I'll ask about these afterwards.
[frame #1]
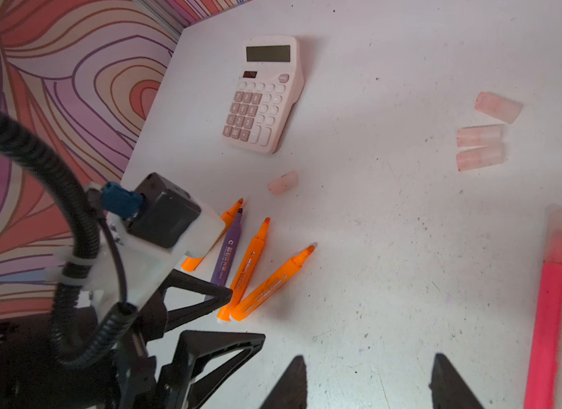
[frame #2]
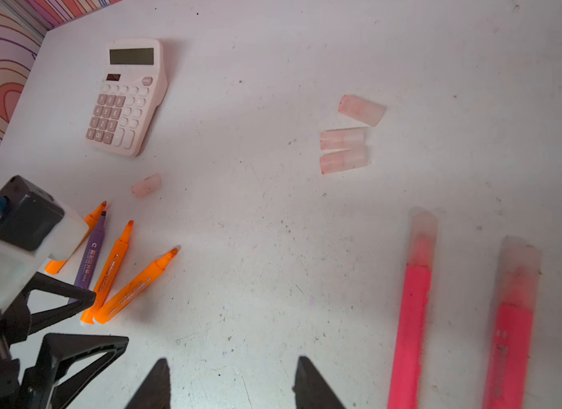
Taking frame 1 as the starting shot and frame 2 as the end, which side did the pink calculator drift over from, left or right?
right
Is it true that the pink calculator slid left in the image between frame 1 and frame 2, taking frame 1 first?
yes
